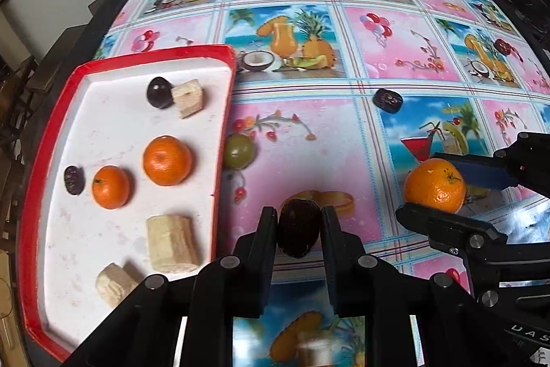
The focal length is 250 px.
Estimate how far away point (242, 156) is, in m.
0.179
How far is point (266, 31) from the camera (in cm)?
26.1
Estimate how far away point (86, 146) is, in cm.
18.6
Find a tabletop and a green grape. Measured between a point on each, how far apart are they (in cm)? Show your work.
Tabletop: pixel (351, 109), depth ≈ 22.0 cm
Green grape: pixel (238, 150), depth ≈ 17.8 cm
Offset in the image plane ≈ 9.7 cm
Depth offset = 22.0 − 17.8 = 4.2 cm
Straight-line distance = √(offset in the image plane² + depth offset²) = √(9.7² + 4.2²) = 10.6 cm
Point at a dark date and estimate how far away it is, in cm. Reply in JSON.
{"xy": [298, 228], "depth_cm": 11.5}
